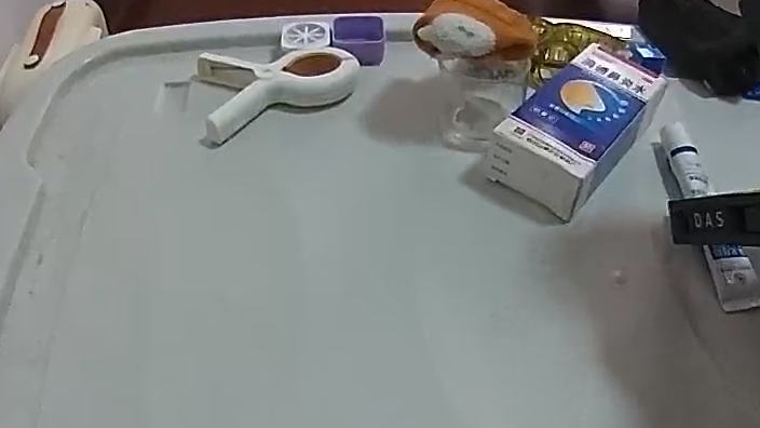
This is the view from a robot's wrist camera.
Edge to edge, the cardboard box at pixel 566,137 spans 55 mm.
In this image, the depth of the cardboard box at pixel 566,137 is roughly 315 mm.
